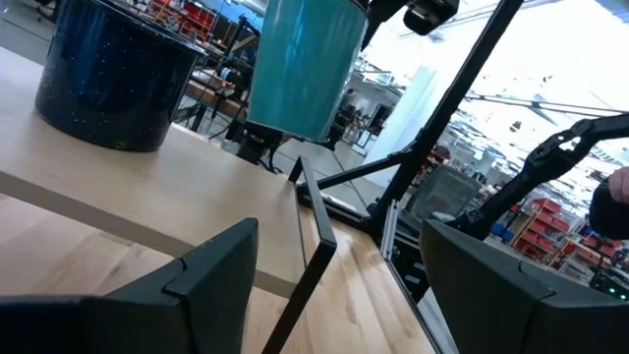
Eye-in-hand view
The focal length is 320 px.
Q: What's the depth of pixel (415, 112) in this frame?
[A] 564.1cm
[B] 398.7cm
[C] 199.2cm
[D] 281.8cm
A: [B] 398.7cm
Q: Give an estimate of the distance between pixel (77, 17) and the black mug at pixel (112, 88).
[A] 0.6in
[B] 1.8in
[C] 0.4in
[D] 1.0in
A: [B] 1.8in
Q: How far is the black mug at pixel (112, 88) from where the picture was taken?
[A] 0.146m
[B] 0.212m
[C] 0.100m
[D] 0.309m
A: [B] 0.212m
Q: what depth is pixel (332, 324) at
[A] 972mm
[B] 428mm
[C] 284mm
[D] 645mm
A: [B] 428mm
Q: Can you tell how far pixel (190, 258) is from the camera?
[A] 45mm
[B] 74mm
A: [B] 74mm
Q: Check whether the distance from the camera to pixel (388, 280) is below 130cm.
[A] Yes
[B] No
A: [A] Yes
